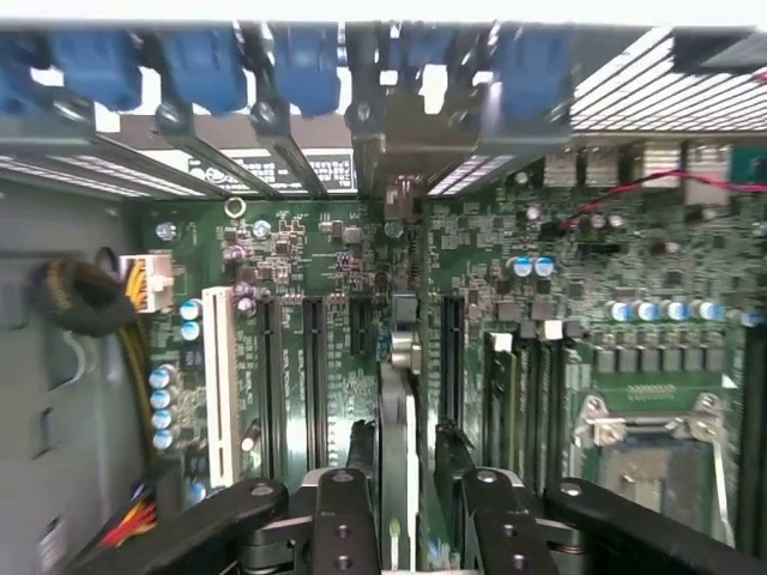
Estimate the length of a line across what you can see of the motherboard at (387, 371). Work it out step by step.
Actual size ≈ 27.2 cm
Endpoints: (154, 390), (745, 342)
Size in the image = sqrt((745 - 154)^2 + (390 - 342)^2) = 593 px
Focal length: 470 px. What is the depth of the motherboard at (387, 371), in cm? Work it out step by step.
Distance = focal length * actual size / size in the image = 470 * 27.2 / 593 = 21.6 cm
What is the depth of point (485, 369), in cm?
21.5
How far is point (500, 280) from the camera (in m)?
0.213
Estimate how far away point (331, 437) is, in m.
0.215
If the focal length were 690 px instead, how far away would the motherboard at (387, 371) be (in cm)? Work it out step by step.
Distance = focal length * actual size / size in the image = 690 * 27.2 / 593 = 31.6 cm
